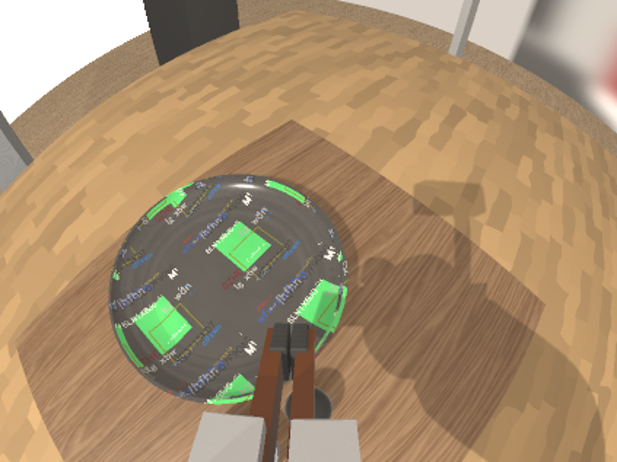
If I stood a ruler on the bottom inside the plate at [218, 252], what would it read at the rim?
approx. 0.021 m
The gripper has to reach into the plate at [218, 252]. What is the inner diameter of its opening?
approx. 0.197 m
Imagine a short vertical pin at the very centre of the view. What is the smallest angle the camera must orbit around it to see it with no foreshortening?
approx. 57°
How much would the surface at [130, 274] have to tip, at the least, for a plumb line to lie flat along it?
approx. 59°
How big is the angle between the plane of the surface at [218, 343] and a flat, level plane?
approx. 0°
